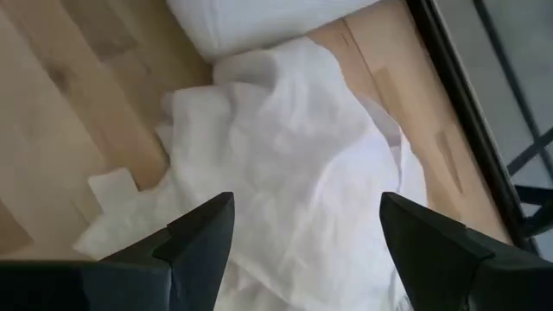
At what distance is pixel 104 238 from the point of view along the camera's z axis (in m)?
0.242

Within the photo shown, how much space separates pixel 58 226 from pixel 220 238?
25.2 centimetres

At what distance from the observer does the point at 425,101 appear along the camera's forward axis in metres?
0.387

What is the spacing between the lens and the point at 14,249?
0.244 m

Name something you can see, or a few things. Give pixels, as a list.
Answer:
- crumpled white garment (285, 137)

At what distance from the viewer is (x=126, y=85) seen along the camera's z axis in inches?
10.63

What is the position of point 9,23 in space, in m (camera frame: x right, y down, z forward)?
(-0.234, -0.115, 0.240)

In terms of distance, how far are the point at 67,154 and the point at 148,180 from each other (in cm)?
7.3

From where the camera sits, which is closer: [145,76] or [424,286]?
[424,286]

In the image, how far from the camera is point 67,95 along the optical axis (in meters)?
0.255

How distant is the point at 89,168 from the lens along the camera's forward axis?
261mm

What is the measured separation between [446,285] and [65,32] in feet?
1.097

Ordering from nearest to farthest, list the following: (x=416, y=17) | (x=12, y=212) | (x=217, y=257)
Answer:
(x=217, y=257), (x=12, y=212), (x=416, y=17)

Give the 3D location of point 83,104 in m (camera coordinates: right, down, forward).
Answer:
(-0.184, -0.048, 0.259)

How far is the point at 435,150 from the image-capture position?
0.394 meters

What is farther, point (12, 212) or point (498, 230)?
point (498, 230)

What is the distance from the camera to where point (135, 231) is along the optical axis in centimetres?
24.1

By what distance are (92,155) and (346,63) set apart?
0.971 ft
